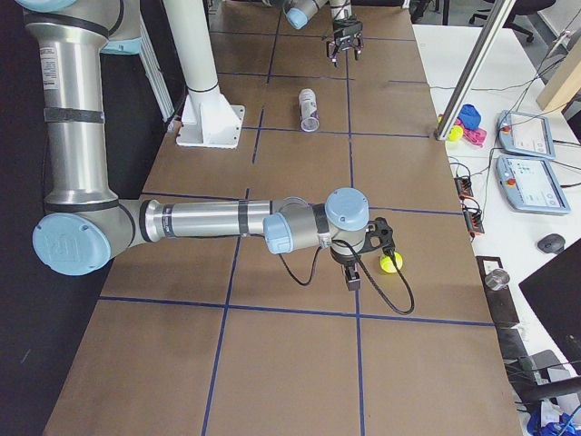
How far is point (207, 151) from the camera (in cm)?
139.9
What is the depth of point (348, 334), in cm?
97.4
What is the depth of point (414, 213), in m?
1.217
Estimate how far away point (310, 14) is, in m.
1.288
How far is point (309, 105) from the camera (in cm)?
146.4
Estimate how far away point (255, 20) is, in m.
2.047
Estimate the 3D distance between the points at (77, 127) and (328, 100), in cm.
122.8
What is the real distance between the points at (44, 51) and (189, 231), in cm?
39.6
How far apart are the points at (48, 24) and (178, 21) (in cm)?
64.7
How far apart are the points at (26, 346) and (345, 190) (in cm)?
92.5
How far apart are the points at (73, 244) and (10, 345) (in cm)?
49.7
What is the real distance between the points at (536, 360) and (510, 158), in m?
0.858
